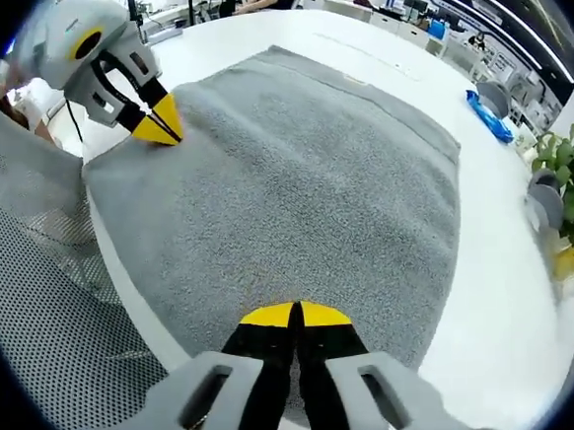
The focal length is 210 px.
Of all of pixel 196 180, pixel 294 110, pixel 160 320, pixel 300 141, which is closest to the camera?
pixel 160 320

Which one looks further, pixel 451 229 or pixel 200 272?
pixel 451 229

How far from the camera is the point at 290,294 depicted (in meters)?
0.123

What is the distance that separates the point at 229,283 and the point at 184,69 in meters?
0.347

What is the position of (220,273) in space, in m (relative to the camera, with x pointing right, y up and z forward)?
(-0.043, -0.038, 0.126)

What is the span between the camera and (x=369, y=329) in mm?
113

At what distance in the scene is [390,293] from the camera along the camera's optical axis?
123mm

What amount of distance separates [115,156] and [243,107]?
0.515 ft

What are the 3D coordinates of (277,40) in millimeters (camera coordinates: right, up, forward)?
(-22, 375, 332)

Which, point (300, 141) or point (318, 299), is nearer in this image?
point (318, 299)

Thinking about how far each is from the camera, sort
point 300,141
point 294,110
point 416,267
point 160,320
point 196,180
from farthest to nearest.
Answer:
point 294,110
point 300,141
point 196,180
point 416,267
point 160,320

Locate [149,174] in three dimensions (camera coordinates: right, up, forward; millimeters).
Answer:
(-125, 36, 156)

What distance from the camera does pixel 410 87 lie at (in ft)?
0.930

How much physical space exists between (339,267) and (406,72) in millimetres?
464

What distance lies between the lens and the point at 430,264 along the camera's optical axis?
131mm

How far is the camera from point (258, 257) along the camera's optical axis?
5.21 inches

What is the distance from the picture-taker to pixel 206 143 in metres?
0.175

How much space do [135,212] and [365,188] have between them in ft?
0.625

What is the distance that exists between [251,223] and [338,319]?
0.278 feet

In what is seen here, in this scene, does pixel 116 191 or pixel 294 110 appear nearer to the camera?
pixel 116 191

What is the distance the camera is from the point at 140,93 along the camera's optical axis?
4.96 inches

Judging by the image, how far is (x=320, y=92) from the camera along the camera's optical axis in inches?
8.76

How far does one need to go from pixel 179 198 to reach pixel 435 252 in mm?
208
